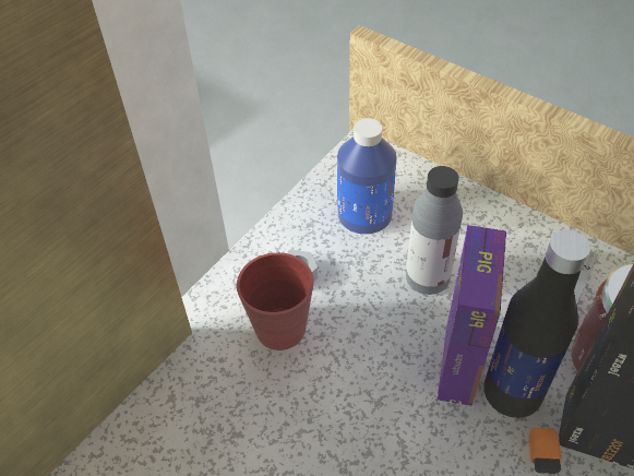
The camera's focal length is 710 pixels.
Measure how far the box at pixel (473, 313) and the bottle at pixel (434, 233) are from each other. I get 0.14 m.
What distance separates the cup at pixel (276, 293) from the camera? Looks like 0.75 m.
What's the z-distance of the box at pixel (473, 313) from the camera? Close to 0.58 m.
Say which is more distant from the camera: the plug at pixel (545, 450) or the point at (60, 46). the plug at pixel (545, 450)
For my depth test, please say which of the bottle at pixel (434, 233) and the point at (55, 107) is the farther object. The bottle at pixel (434, 233), I'd say.
